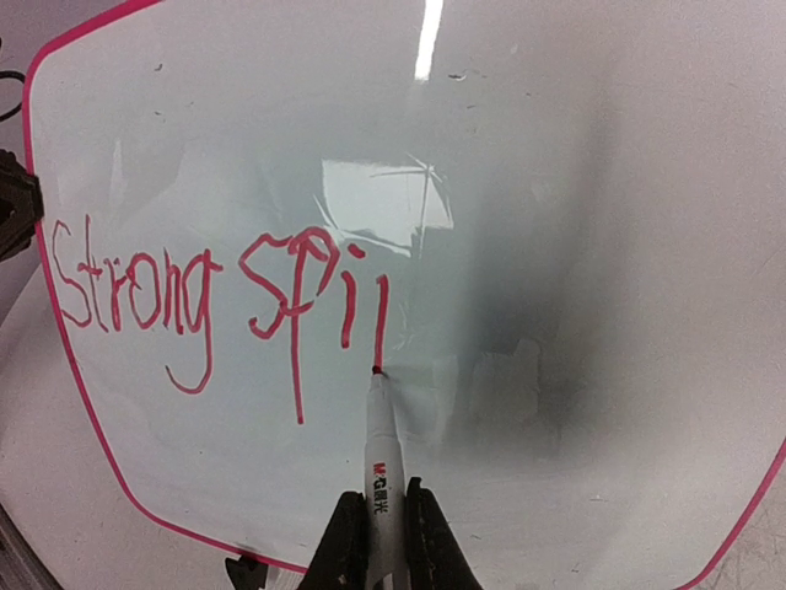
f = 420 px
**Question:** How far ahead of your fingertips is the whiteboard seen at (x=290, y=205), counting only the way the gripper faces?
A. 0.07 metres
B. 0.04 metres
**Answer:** A. 0.07 metres

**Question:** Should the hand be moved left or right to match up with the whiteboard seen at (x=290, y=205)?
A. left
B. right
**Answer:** A. left

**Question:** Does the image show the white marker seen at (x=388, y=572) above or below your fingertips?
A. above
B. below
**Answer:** B. below

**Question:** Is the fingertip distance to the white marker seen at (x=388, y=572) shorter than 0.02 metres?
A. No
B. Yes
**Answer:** A. No

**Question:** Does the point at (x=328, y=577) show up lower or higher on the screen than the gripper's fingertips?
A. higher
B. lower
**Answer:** B. lower

